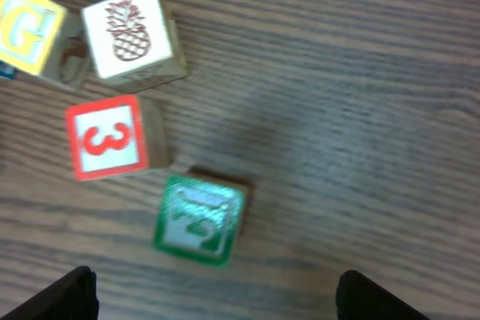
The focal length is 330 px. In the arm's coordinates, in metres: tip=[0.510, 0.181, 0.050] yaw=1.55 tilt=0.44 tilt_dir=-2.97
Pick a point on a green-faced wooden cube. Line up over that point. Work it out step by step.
Green-faced wooden cube: at (203, 203)
Going straight down, the gripper lands at: (230, 262)
Offset right in the image ~ -0.010 m
Offset up in the image ~ 0.021 m
Image right, in the arm's axes = (cos(yaw), sin(yaw)) = (cos(1.55), sin(1.55)) = (0.021, 1.000)
Image up, in the arm's axes = (-sin(yaw), cos(yaw)) = (-1.000, 0.021)
Move = offset right * image right + offset up * image up = -0.010 * (0.021, 1.000) + 0.021 * (-1.000, 0.021) = (-0.021, -0.010) m
Target = tip + move = (0.510, 0.181) + (-0.021, -0.010) = (0.489, 0.171) m
Distance to move = sqrt((-0.021)**2 + (-0.010)**2) = 0.023 m
Already lined up (within 0.02 m)? 0.023 >= 0.02, so no
